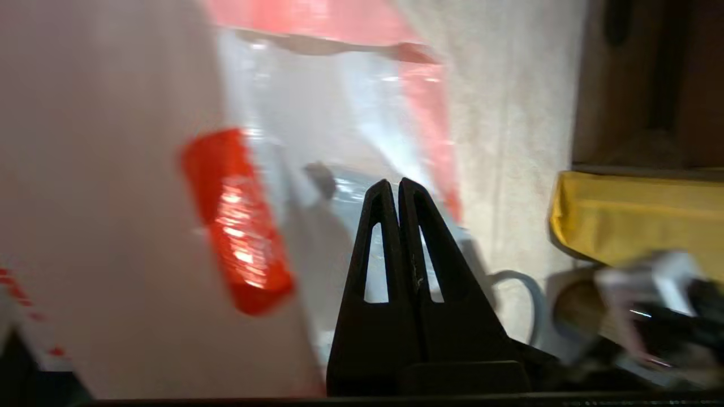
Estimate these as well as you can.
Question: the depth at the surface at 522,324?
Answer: 30.7 inches

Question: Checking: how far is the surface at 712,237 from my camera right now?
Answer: 23.2 inches

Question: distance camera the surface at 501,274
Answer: 28.2 inches

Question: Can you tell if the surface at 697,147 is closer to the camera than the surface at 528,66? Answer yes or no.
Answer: No

